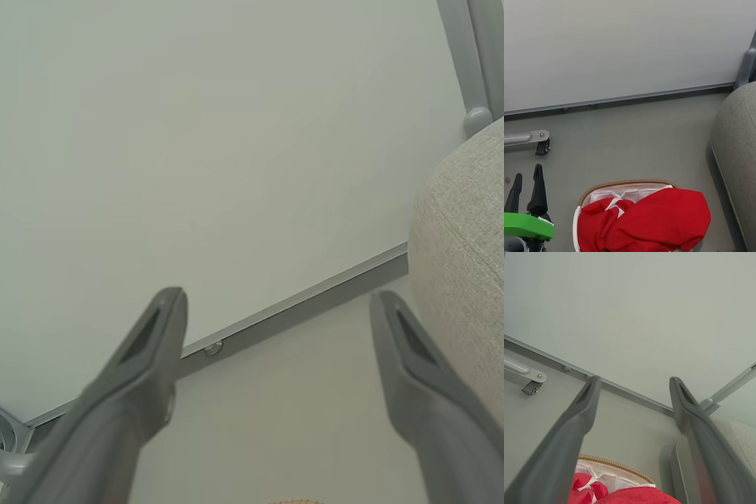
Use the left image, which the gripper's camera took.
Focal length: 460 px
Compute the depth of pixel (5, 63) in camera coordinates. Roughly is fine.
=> 57 cm.
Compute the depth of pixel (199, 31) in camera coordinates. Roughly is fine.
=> 58 cm.
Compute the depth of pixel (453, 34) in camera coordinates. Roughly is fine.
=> 60 cm.
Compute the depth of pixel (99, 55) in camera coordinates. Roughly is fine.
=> 58 cm.
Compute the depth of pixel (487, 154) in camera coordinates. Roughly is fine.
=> 36 cm.
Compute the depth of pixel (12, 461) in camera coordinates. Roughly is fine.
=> 77 cm.
